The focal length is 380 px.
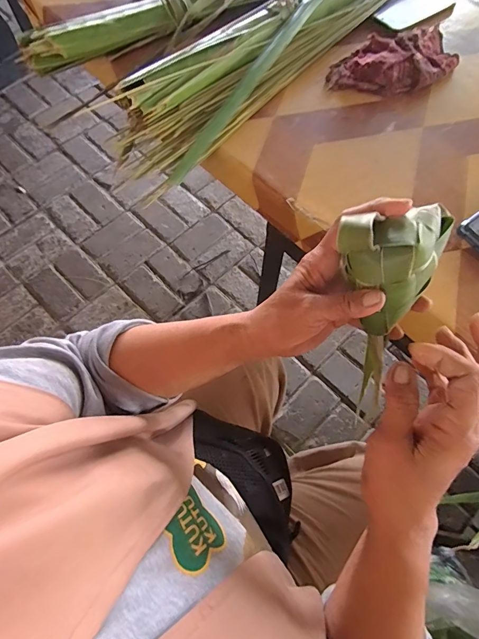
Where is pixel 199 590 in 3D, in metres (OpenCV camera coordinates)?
(-0.027, 0.180, 0.256)

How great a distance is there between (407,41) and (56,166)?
1.342m

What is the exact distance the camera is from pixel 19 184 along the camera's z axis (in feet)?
4.848

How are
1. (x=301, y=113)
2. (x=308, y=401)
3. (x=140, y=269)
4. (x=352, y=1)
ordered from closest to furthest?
(x=301, y=113), (x=352, y=1), (x=308, y=401), (x=140, y=269)

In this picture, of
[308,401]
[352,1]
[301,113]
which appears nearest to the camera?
[301,113]

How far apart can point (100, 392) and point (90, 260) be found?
1073mm

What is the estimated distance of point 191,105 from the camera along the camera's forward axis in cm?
54.4

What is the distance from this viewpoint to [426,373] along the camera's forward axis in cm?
30.7

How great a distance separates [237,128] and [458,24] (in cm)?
46.8

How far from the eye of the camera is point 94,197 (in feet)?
4.675

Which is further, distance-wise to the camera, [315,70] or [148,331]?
[315,70]

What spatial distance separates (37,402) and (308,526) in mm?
389

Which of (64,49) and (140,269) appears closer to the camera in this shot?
(64,49)

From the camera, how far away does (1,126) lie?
1.581 m

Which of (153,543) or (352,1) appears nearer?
(153,543)

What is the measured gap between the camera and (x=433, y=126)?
1.842 feet

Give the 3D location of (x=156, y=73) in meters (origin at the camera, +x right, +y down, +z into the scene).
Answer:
(-0.112, -0.333, 0.520)

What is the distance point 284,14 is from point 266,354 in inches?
23.13

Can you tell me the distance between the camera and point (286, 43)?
1.964 feet

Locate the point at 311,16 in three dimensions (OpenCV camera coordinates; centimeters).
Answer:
(11.5, -48.6, 61.7)

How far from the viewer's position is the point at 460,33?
65.2cm

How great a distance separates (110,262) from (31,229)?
13.07 inches

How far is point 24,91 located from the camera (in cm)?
170.8
